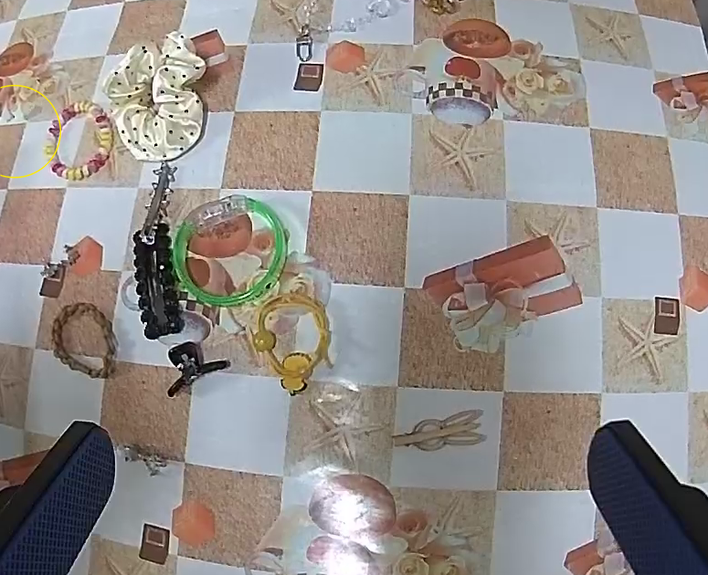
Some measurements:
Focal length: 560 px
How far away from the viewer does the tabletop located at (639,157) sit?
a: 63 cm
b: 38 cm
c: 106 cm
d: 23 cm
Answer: b
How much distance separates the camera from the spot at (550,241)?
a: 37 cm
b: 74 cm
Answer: a
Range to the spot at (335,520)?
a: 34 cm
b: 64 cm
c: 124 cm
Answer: a
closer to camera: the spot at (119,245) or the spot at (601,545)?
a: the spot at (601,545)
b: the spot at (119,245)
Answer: a
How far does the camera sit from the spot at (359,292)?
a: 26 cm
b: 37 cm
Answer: b
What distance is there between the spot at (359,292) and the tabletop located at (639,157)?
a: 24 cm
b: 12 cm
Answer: a
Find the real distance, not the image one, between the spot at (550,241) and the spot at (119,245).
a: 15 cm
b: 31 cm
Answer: b
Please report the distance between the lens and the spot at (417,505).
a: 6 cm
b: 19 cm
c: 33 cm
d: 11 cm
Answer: c
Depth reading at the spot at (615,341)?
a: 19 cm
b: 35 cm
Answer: b
